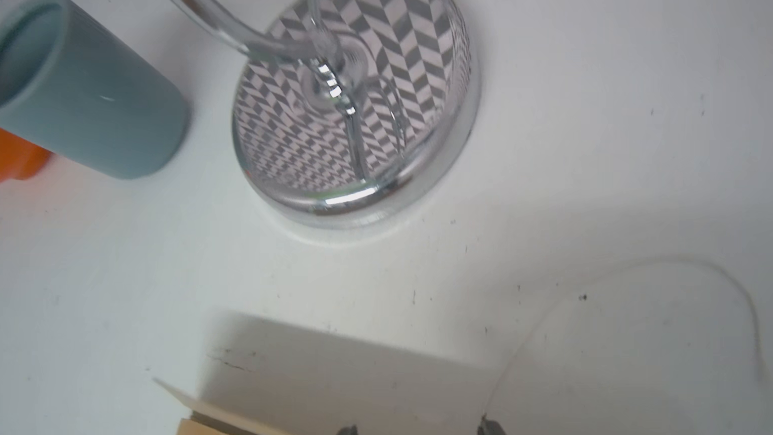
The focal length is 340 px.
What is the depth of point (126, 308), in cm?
21.4
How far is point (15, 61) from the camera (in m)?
0.193
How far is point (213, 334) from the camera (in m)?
0.190
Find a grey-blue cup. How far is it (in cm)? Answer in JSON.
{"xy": [59, 85], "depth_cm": 17.4}
